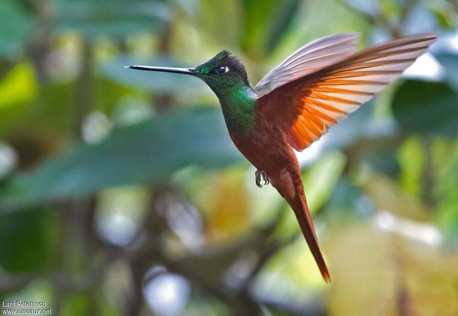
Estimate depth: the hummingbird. 0.455 m
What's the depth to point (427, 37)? 0.354 m
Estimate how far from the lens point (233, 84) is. 0.424 m
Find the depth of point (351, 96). 0.459 m
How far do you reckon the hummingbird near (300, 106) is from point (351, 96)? 0.026 m
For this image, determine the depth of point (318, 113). 0.478 m
